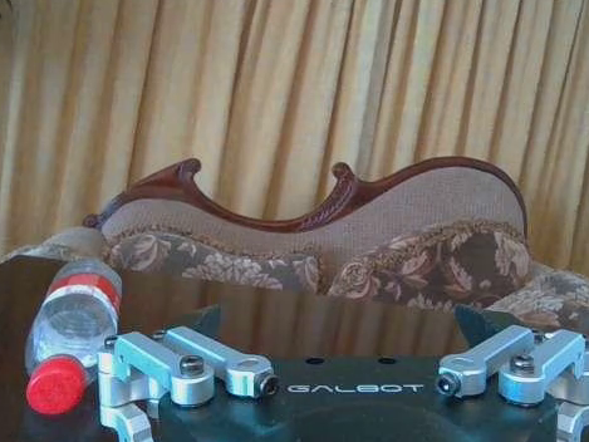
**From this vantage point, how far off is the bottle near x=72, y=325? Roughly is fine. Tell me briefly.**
0.4m, roughly.

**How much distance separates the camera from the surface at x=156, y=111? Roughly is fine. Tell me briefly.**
I'd say 2.3m.

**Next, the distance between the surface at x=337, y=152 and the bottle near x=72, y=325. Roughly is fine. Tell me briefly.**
Estimated: 2.1m.

